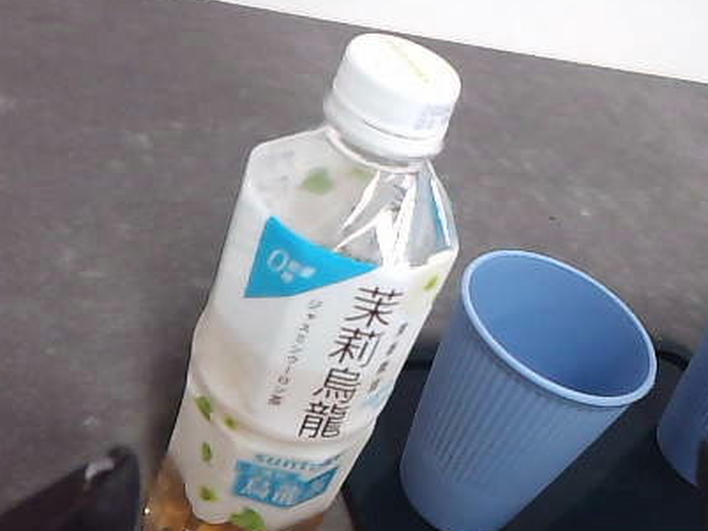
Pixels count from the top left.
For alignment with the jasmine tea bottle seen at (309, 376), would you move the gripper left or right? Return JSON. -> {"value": "left"}
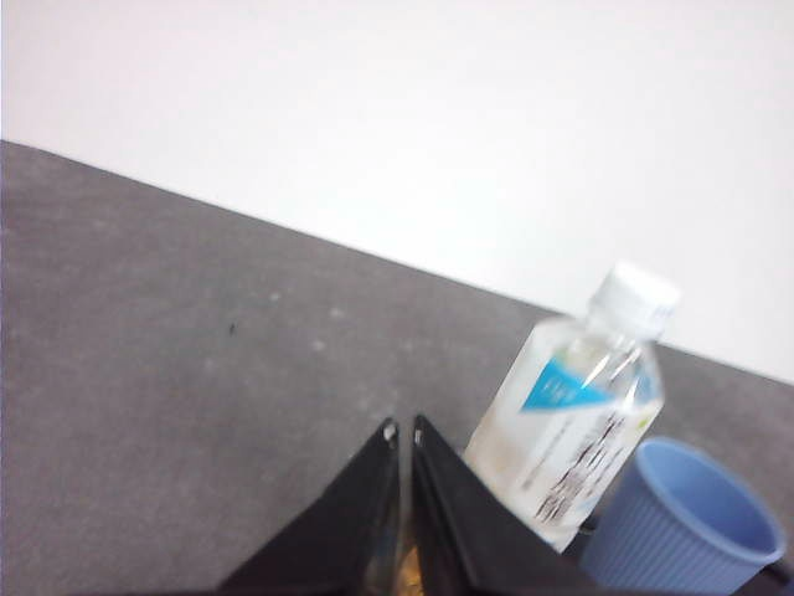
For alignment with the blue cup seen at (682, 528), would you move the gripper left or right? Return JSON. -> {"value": "right"}
